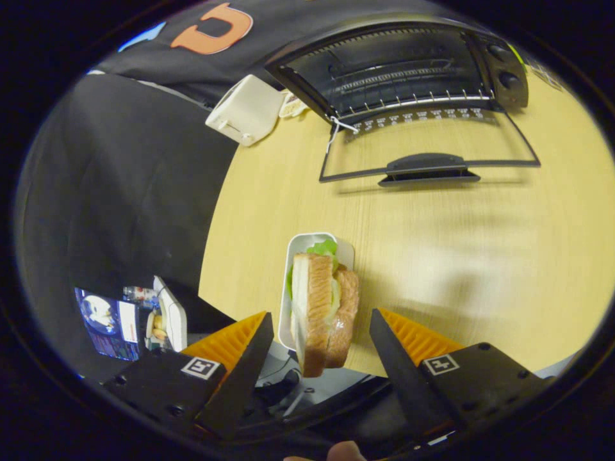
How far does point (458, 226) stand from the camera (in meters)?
0.168

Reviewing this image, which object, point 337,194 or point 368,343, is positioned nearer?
point 368,343

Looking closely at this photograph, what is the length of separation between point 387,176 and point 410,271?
0.139m

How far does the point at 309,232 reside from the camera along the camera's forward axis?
288 millimetres

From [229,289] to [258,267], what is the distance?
0.332ft

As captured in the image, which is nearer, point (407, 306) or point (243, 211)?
point (407, 306)

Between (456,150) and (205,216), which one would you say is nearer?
(456,150)

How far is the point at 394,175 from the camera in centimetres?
21.7

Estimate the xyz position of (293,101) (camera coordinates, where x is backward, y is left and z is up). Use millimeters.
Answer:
(-418, 43, 370)

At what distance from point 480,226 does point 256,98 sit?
0.526m

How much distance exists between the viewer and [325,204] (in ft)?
0.939

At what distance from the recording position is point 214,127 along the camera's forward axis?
38.6 centimetres

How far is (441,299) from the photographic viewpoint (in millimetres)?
158

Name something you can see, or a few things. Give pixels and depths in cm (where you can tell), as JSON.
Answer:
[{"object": "black toaster oven", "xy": [502, 70]}, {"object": "white box", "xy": [245, 110], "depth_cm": 37.0}, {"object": "sandwich", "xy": [322, 314], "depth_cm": 12.0}, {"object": "wooden table", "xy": [469, 256], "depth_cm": 15.3}, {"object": "handle", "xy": [428, 168], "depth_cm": 17.7}, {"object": "wire rack", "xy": [412, 100]}]

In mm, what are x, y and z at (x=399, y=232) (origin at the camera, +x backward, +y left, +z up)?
(-209, -100, -3)

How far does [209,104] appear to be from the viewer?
25.80 inches

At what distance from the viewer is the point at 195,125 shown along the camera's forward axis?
659 mm

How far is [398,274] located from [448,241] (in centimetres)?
6.6
